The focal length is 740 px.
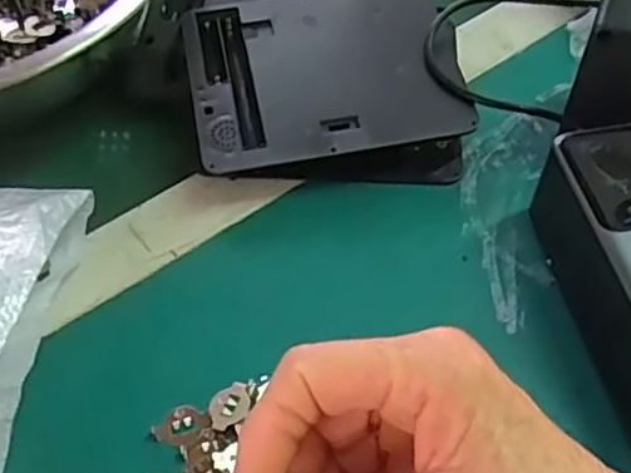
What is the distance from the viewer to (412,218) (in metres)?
0.35

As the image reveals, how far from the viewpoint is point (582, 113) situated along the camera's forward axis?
355 millimetres

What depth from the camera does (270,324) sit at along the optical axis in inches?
12.78

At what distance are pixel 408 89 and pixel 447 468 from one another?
222 mm

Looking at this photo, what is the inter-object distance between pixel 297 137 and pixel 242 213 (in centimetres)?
4.5

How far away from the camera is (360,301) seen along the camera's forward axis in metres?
0.33

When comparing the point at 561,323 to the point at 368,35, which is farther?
the point at 368,35

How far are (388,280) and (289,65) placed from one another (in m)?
0.13

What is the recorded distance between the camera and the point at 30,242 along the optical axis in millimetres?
290

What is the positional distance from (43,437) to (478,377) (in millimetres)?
179

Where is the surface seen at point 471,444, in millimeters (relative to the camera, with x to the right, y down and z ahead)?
(40, 54, 190)

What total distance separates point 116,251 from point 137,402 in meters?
0.08

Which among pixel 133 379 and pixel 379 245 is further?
pixel 379 245

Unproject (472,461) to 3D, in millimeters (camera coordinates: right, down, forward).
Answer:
(41, 58, 189)

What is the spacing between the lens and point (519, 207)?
0.35 meters

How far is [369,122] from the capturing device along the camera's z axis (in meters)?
0.36

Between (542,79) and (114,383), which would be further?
(542,79)

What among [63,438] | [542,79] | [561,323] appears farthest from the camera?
[542,79]

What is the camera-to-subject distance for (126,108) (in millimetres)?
402

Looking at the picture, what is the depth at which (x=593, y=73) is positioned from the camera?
13.45 inches

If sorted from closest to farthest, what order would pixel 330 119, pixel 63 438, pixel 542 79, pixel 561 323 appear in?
pixel 63 438, pixel 561 323, pixel 330 119, pixel 542 79

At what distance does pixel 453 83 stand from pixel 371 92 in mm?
40

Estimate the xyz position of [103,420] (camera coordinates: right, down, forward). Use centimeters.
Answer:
(-8.5, 7.4, 29.4)
